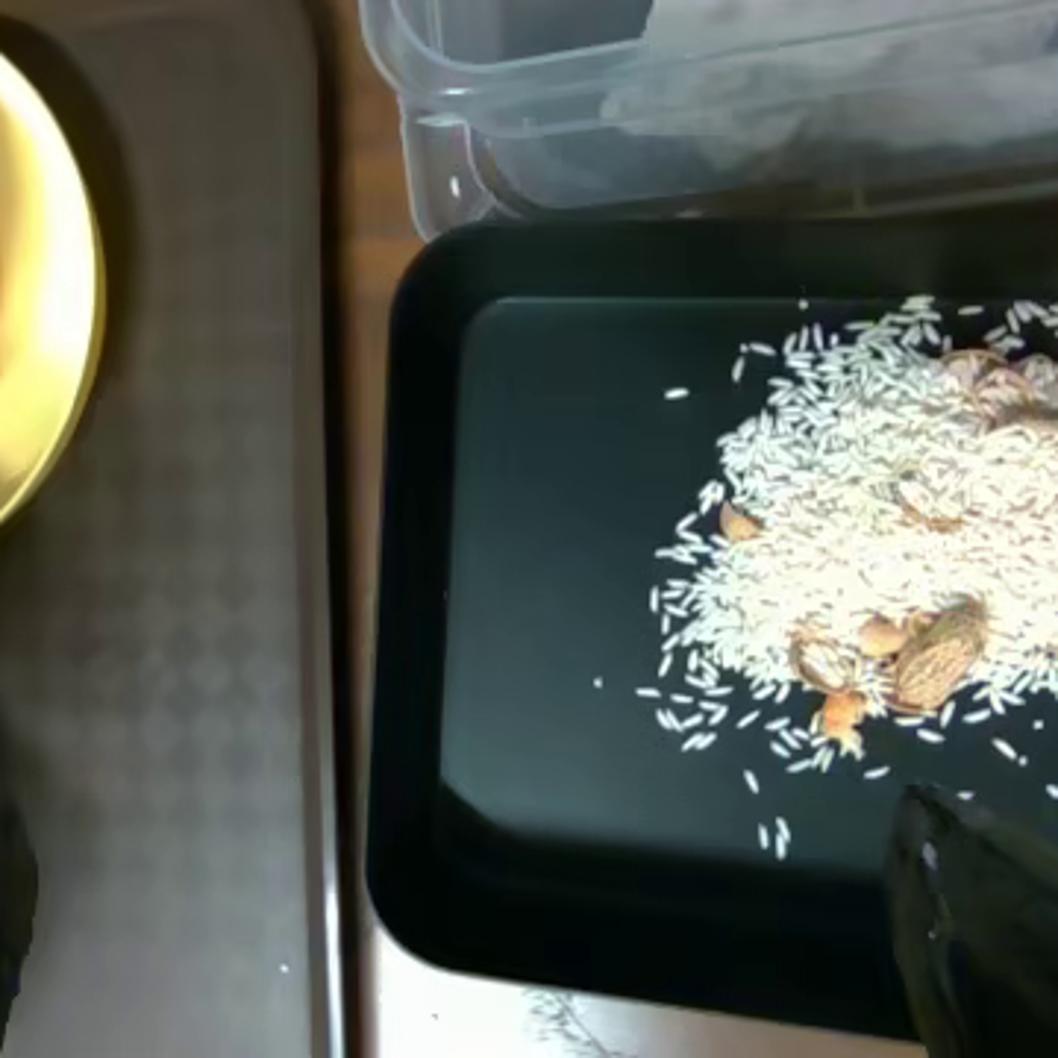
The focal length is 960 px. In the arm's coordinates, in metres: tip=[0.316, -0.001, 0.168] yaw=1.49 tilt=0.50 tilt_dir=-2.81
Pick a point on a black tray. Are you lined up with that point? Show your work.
Black tray: pixel (509, 589)
Where the gripper would land: (576, 668)
Offset right in the image ≈ -0.019 m
Offset up in the image ≈ 0.022 m
Image right, in the arm's axes = (cos(yaw), sin(yaw)) = (cos(1.49), sin(1.49)) = (0.081, 0.997)
Image up, in the arm's axes = (-sin(yaw), cos(yaw)) = (-0.997, 0.081)
Move = offset right × image right + offset up × image up = -0.019 × (0.081, 0.997) + 0.022 × (-0.997, 0.081) = (-0.023, -0.017) m
New position = tip + move = (0.316, -0.001) + (-0.023, -0.017) = (0.293, -0.018) m
Distance to move = √((-0.023)² + (-0.017)²) = 0.029 m
Lined up (within 0.02 m)? 0.029 ≥ 0.02, so no
